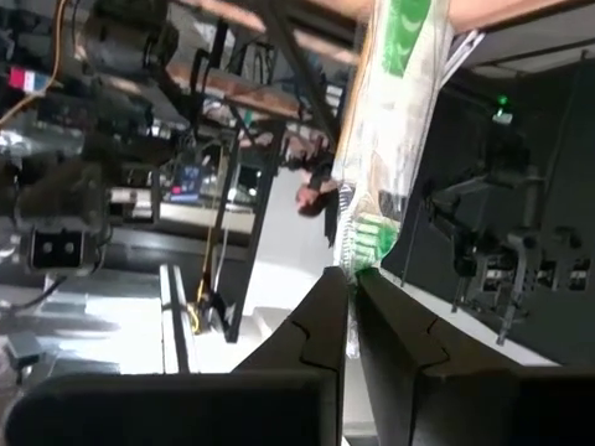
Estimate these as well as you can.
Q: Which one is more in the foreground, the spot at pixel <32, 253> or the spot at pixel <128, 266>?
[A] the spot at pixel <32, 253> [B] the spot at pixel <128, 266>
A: [A]
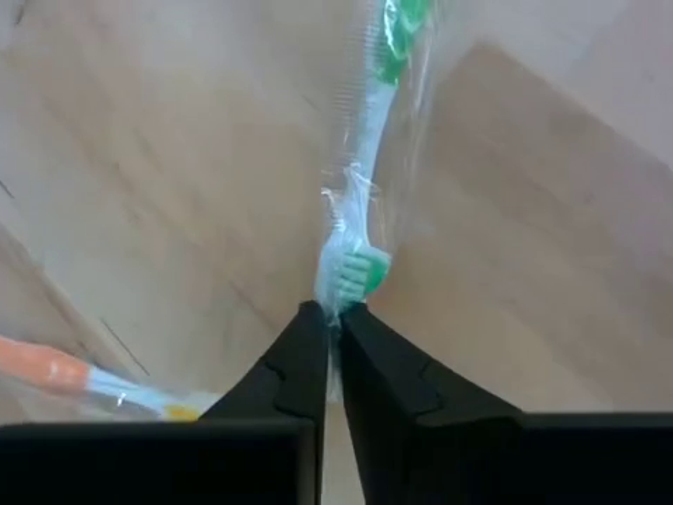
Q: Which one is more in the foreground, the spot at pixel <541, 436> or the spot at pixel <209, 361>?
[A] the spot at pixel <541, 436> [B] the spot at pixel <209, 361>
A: [A]
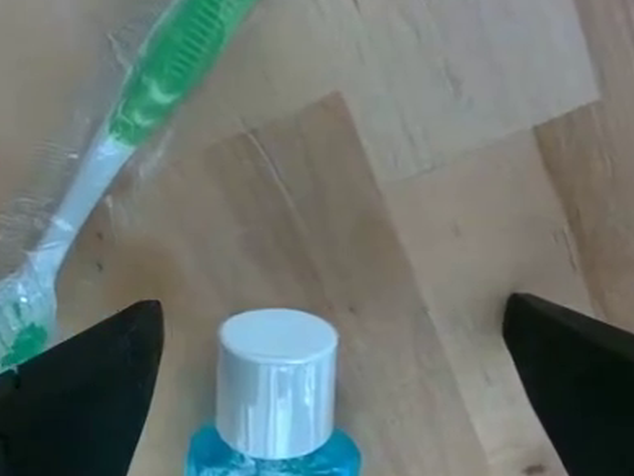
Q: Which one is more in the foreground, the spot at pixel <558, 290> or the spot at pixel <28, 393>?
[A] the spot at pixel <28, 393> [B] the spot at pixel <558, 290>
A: [A]
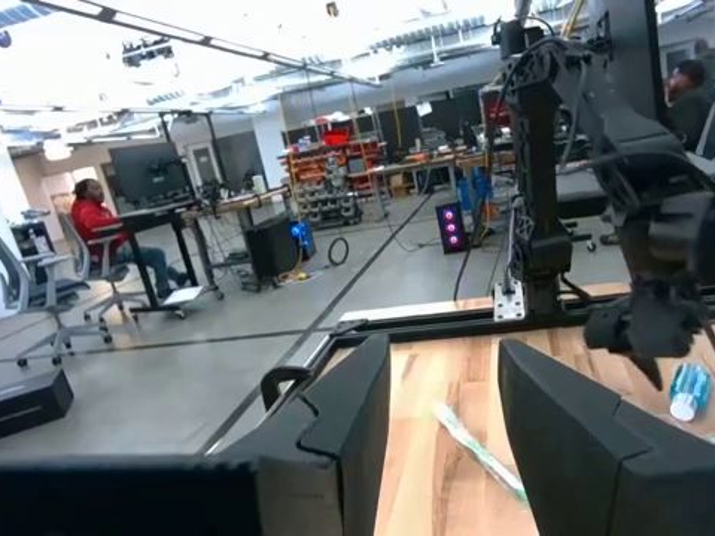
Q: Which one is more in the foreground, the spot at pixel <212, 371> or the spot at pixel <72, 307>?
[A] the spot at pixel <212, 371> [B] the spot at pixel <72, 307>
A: [A]
